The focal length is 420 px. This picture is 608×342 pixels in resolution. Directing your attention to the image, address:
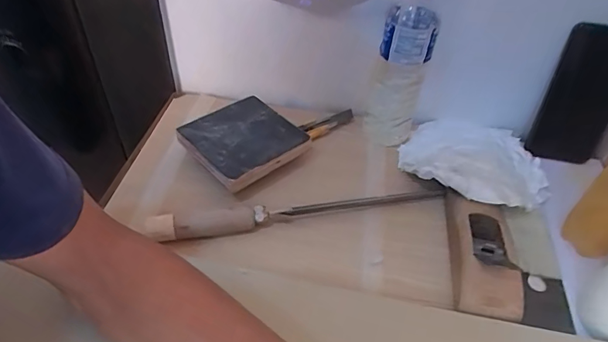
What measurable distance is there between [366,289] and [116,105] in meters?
0.485

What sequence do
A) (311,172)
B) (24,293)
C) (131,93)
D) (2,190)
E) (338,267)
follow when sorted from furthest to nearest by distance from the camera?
1. (131,93)
2. (311,172)
3. (338,267)
4. (24,293)
5. (2,190)

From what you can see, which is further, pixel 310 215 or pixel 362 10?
pixel 362 10

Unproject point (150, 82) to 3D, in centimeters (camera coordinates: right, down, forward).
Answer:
(-21.9, -12.5, 59.5)

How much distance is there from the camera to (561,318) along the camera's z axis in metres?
0.394

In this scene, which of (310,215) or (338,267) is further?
(310,215)

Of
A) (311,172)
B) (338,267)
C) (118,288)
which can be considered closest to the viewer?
(118,288)

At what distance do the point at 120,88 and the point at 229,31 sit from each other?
20.5 centimetres

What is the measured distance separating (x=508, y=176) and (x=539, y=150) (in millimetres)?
129

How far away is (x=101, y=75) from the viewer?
0.623 metres

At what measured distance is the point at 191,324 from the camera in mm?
290

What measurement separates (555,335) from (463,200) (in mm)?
154

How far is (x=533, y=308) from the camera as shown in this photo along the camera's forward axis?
405 mm

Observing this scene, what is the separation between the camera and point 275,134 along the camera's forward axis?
20.32 inches

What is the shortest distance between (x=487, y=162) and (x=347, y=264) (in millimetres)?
218

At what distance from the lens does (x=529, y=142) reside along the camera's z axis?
1.916ft

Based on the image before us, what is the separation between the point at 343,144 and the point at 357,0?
0.611 feet

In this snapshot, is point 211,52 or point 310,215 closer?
point 310,215

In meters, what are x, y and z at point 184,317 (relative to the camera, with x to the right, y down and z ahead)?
(-0.083, 0.102, 0.291)

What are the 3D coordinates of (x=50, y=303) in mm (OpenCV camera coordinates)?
(-210, 110, 346)

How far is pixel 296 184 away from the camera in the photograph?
52.9 cm

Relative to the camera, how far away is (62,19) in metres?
0.552

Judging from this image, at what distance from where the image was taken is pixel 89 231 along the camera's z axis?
0.287 m
